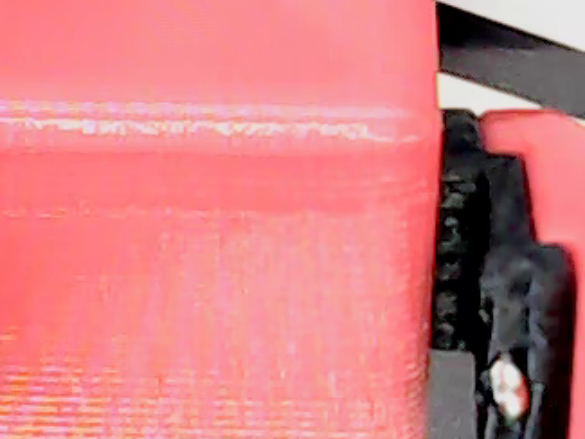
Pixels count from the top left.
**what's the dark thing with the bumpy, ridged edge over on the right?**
probably part of the gripper

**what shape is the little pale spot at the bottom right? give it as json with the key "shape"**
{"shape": "oval"}

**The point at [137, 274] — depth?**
The depth is 73 millimeters.

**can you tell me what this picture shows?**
a blurry close-up of a smooth pinkish-red surface with a shiny ridge across it, next to some black mechanical-looking parts and another bit of red on the right.

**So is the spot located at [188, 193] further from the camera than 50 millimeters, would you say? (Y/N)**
Y

